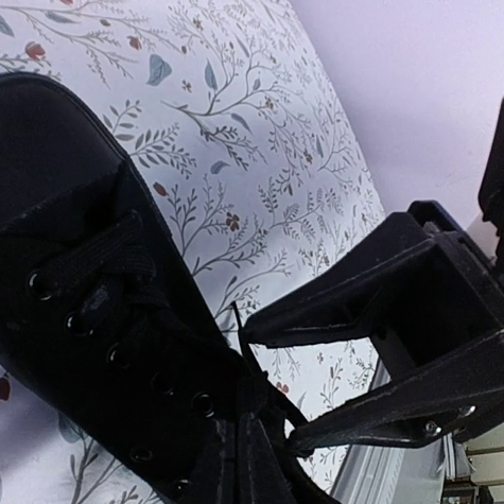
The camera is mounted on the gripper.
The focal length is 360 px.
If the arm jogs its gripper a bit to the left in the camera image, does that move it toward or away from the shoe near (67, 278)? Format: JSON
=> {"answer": "toward"}
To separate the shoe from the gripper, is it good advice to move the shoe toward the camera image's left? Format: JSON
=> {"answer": "yes"}
